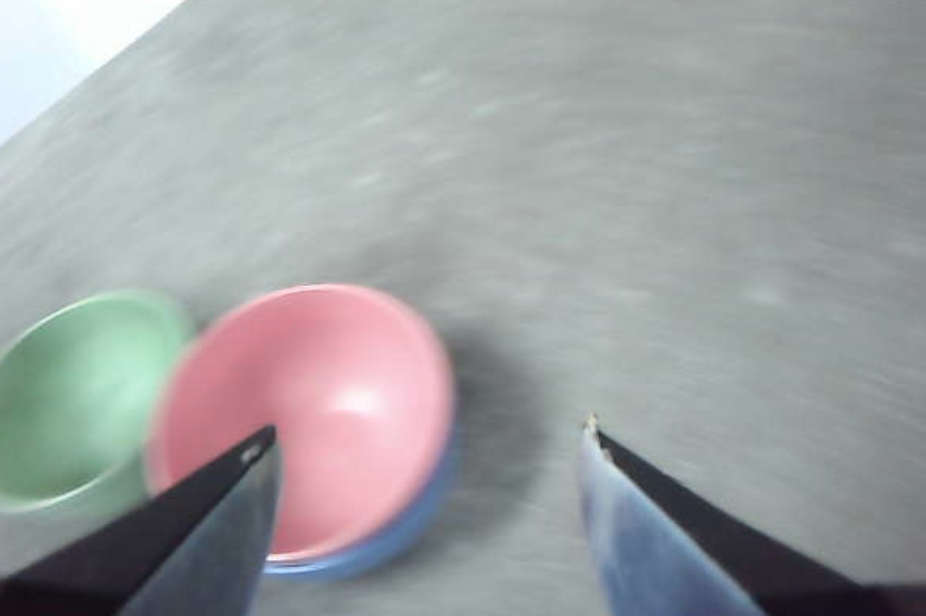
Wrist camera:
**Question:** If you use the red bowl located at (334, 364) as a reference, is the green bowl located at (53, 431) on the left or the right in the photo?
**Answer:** Left.

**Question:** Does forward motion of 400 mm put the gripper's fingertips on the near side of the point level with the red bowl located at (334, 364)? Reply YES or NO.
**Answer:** NO.

